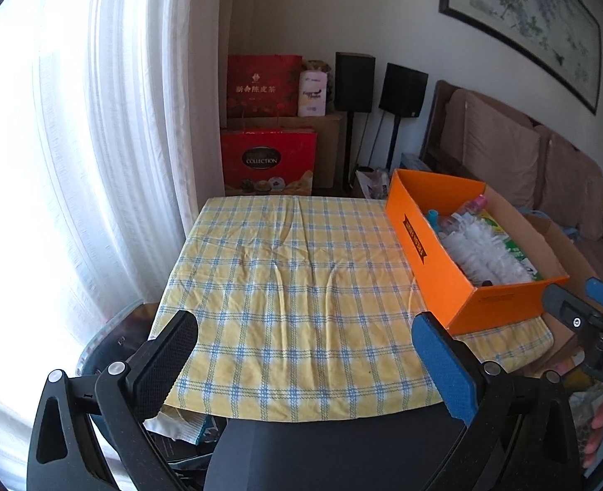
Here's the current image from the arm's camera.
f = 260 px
| the surface at <423, 138>–the surface at <346, 359> distance | 1.157 metres |
| the surface at <271, 34>–the surface at <95, 217> distance | 0.905 metres |
| the surface at <362, 155>–the surface at <132, 77> distance | 1.013 metres |
| nearer the camera, the surface at <366, 358> or the surface at <423, 138> | the surface at <366, 358> |
| the surface at <271, 34> distance from viewpoint | 0.736 metres |
| camera range to the surface at <95, 217> | 0.330 metres |
| camera-to-surface at <132, 77> distance | 0.280 metres |
| excess range of the surface at <362, 155> relative to the surface at <346, 359> | 0.864 metres |
